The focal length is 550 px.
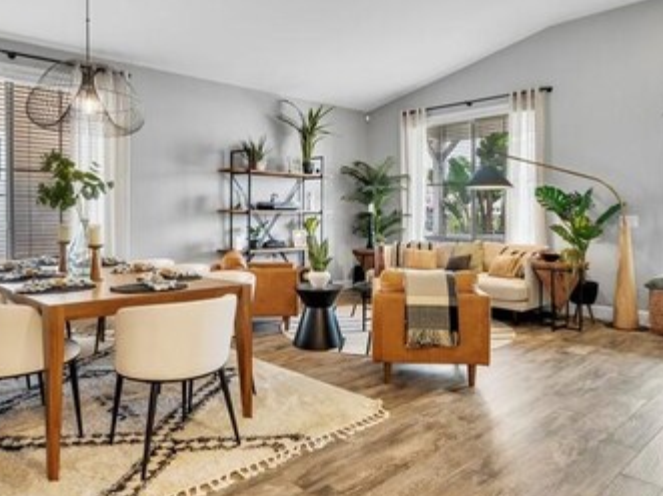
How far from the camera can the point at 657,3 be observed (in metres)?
5.45

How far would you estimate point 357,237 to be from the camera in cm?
823

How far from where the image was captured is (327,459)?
8.67 feet

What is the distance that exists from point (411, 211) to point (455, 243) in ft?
2.93

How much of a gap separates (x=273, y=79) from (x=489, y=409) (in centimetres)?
471

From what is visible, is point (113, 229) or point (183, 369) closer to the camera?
point (183, 369)

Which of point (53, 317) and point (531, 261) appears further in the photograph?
point (531, 261)

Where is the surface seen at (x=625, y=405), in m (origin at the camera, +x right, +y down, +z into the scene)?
(1.76, 0.93, 3.40)

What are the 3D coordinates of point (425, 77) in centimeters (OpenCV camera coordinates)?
(125, -230, 723)

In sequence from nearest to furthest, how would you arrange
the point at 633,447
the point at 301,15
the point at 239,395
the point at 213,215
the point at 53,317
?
1. the point at 53,317
2. the point at 633,447
3. the point at 239,395
4. the point at 301,15
5. the point at 213,215

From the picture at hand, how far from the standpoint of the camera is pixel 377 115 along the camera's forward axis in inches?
322

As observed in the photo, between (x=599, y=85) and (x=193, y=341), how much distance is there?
17.4 ft

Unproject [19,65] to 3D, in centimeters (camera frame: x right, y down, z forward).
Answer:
(-291, -171, 494)

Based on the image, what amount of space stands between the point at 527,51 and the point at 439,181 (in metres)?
2.03

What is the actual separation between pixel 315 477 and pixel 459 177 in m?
5.66

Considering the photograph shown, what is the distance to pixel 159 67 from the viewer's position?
5832 mm

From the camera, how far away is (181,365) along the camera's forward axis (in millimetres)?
2574

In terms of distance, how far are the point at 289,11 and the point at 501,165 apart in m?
3.34

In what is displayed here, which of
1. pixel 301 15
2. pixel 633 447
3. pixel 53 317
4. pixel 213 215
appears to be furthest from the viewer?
pixel 213 215

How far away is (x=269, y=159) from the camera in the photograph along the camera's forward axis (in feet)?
23.1

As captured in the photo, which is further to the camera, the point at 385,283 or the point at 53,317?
the point at 385,283

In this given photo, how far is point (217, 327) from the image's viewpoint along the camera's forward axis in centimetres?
264

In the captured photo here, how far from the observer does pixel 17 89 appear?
499 cm
